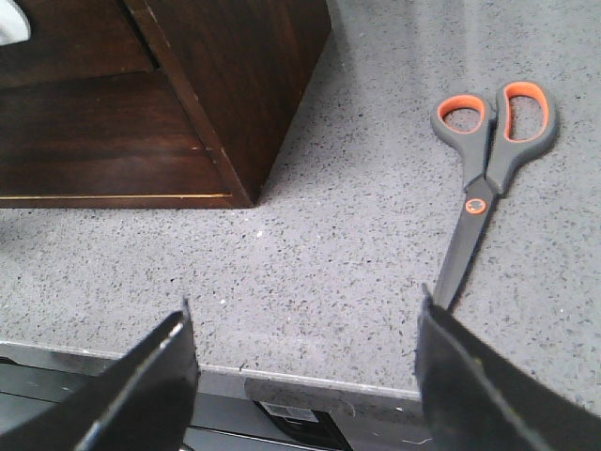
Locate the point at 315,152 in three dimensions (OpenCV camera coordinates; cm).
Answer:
(0.8, -4.8, 35.1)

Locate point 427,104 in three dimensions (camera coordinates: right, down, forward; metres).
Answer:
(0.094, -0.085, 0.352)

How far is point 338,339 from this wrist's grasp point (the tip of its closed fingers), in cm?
13.0

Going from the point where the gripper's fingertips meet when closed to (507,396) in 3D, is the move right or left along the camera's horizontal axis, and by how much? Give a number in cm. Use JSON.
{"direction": "right", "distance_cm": 3.2}

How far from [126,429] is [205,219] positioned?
10.40 inches

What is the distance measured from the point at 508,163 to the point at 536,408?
0.756ft

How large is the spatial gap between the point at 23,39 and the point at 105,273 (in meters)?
0.15

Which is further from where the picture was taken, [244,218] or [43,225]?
[43,225]

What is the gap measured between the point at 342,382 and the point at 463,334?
5.64 inches

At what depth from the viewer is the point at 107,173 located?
336mm

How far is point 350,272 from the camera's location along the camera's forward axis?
268mm

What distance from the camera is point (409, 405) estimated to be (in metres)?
0.22

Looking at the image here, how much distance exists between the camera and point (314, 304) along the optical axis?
260 mm

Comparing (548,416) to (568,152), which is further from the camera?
(568,152)

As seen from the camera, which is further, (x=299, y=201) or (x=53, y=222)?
(x=53, y=222)

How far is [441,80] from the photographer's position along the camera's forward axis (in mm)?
369

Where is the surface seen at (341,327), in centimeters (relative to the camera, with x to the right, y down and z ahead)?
(2.0, 6.0, 24.6)

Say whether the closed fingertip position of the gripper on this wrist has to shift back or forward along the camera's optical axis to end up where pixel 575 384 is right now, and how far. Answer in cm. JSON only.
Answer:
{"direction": "forward", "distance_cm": 8.0}

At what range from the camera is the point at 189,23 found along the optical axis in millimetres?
252

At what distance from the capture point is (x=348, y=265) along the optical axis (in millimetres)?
272

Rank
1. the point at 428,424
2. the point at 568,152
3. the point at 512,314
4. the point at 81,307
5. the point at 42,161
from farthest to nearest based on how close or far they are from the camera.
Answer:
the point at 42,161, the point at 81,307, the point at 568,152, the point at 512,314, the point at 428,424

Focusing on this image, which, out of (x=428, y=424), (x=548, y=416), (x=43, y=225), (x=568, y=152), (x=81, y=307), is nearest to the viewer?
(x=548, y=416)

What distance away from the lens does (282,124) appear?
36.8cm

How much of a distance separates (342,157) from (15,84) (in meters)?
0.21

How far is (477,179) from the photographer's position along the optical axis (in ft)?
0.91

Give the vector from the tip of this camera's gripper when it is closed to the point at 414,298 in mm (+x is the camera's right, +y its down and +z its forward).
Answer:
(58, 12, 128)

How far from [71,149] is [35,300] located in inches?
4.29
